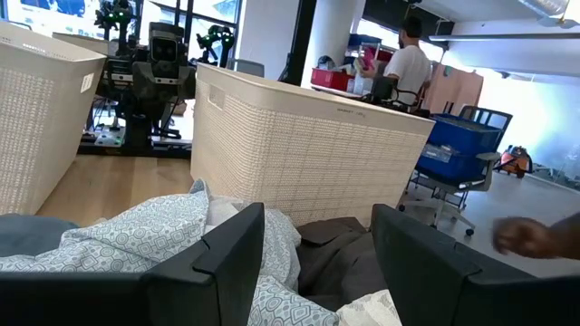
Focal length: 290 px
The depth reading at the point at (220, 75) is 406 millimeters.
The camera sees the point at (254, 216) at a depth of 91 millimeters.
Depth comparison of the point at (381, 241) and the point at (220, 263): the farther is the point at (381, 241).
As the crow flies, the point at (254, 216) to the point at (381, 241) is 42 millimeters.
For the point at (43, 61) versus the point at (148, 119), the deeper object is the point at (148, 119).
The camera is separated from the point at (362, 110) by 406 millimeters.
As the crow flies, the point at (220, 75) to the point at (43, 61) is 190 millimeters.
